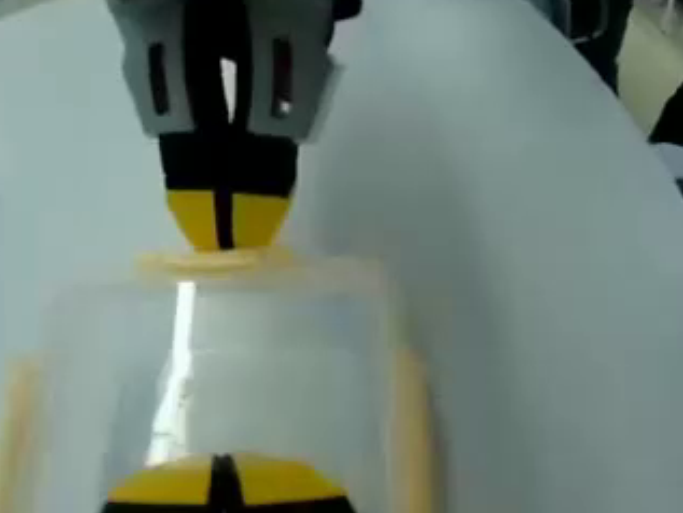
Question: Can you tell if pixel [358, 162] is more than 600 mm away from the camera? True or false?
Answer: false

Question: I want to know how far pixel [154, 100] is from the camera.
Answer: Around 147 mm.

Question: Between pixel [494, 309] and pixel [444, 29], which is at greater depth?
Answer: Pixel [444, 29] is further.

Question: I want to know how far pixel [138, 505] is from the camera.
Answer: It's 72 mm away.

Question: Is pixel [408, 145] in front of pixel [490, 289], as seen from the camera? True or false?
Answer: false

